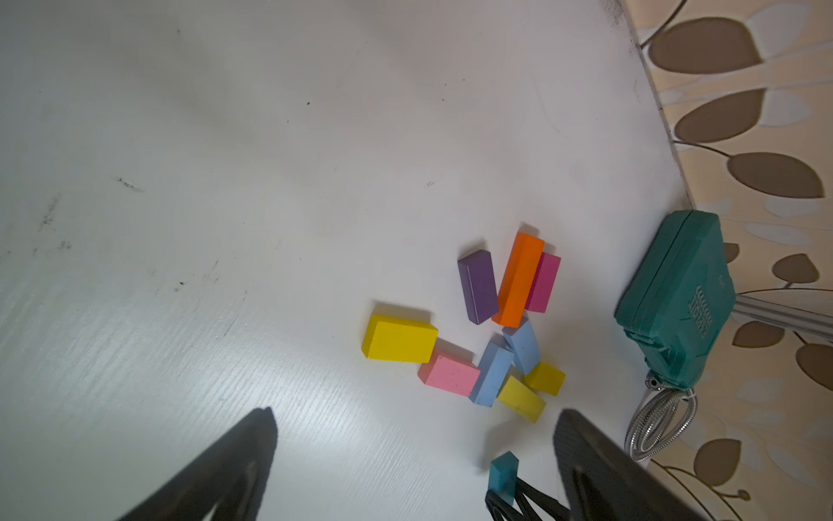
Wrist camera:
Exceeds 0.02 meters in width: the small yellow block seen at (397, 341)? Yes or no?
Yes
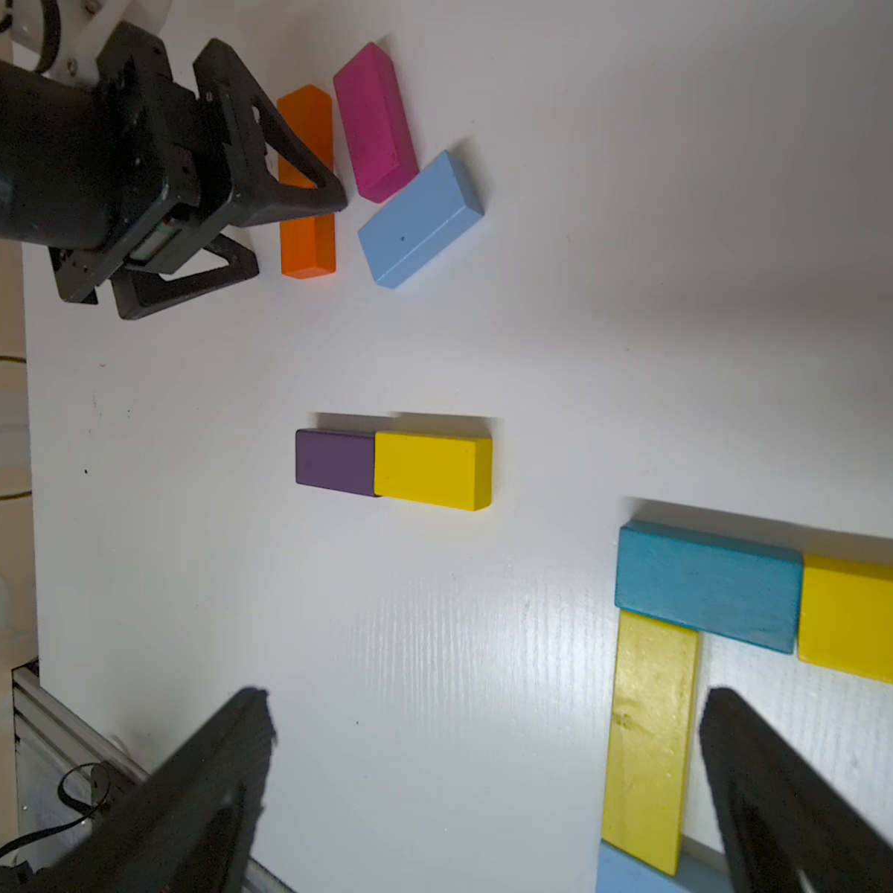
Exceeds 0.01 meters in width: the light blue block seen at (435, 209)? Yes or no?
Yes
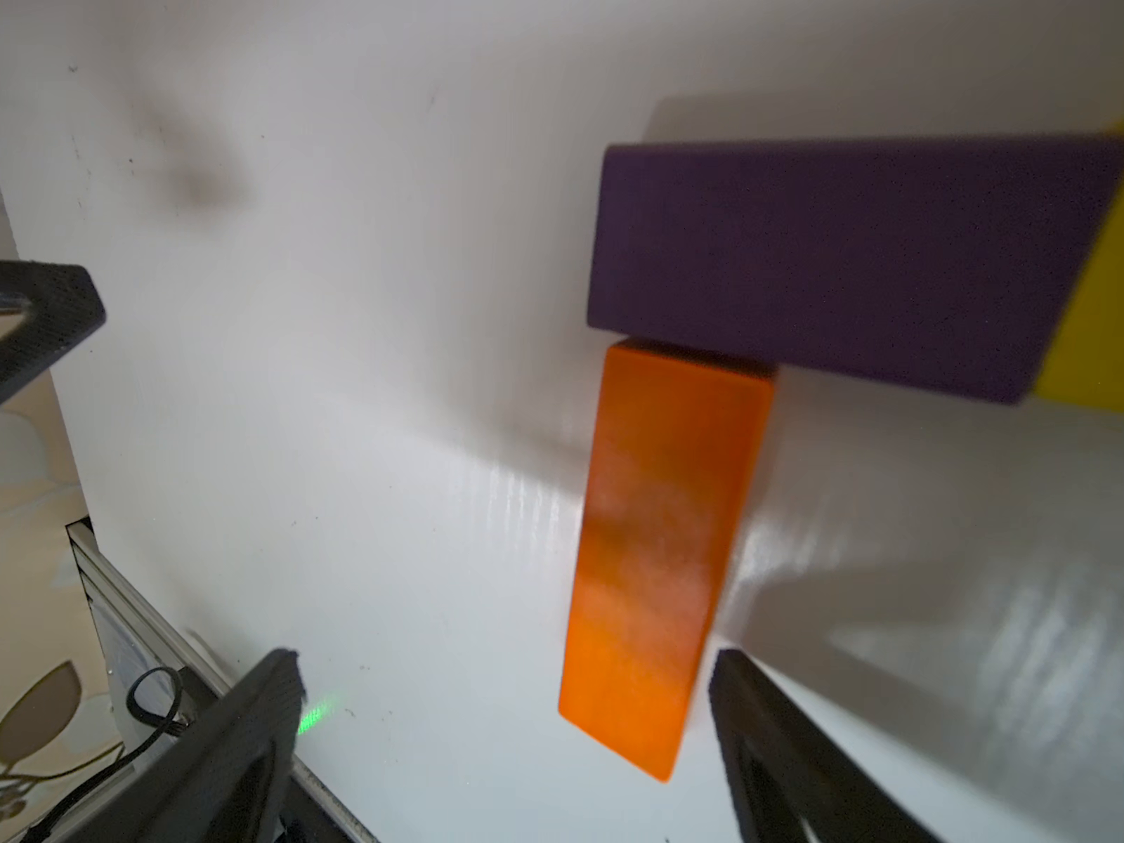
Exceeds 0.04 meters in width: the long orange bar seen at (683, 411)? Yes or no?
No
